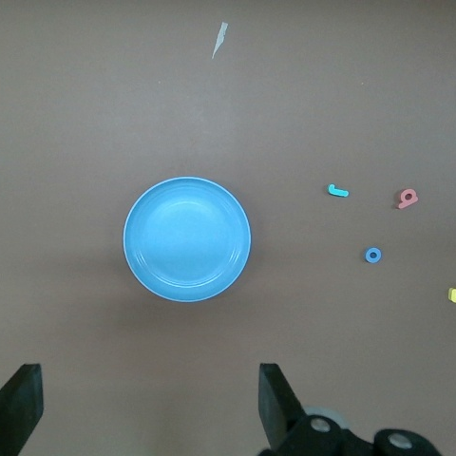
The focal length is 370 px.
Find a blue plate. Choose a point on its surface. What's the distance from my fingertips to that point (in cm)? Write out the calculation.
Where the fingertips would meet: pixel (151, 371), depth ~ 16.4 cm
Blue plate: pixel (187, 228), depth ~ 58.7 cm
Ahead = object depth - fingertip depth = 58.7 - 16.4 = 42.3 cm
Right of the fingertips ~ 3.0 cm
Down from the fingertips ~ -6.8 cm
Distance = sqrt(ahead**2 + right**2 + down**2) = sqrt(42.3**2 + 3.0**2 + (-6.8)**2) = 42.9 cm
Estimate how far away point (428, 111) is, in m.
0.561
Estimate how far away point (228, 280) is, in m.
0.583
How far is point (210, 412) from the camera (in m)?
0.639
